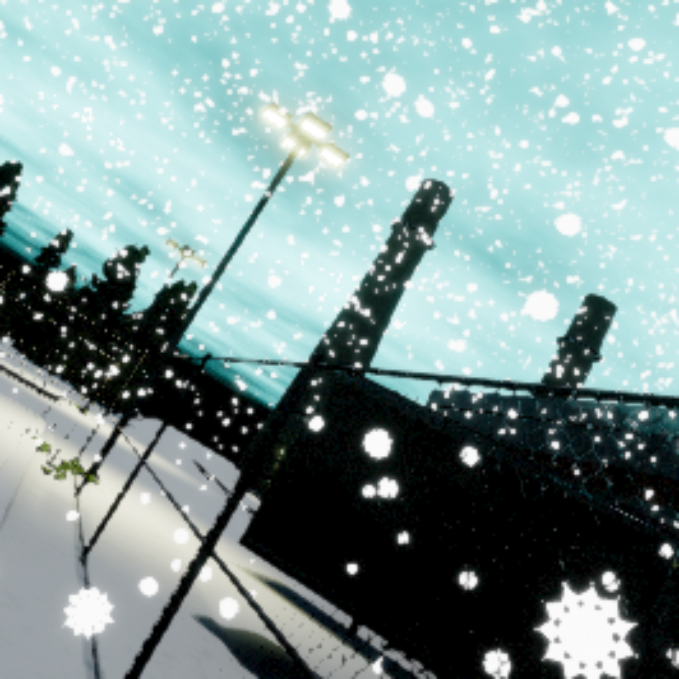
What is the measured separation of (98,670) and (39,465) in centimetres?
1028

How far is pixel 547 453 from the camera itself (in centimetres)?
3524

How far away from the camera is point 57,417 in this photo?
3220cm

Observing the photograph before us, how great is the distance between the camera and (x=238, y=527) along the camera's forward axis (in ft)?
104

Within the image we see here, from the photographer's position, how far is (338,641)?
18057 mm

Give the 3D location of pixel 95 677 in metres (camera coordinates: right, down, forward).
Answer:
(-2.00, 2.71, 6.94)

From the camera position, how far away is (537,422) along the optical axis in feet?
122

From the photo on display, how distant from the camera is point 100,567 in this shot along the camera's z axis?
1105 cm

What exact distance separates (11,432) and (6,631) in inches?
453

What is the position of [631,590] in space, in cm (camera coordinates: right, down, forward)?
(343, 291, 1001)

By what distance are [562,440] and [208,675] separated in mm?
27470

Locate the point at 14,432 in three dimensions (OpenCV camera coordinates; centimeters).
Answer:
(-702, 192, 1777)

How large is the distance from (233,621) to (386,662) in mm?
7103

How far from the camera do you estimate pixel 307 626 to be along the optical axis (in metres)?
17.6

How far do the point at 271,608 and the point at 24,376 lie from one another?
2768 cm

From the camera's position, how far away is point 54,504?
1353 cm

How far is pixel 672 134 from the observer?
504 cm

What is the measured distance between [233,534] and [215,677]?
1839 cm
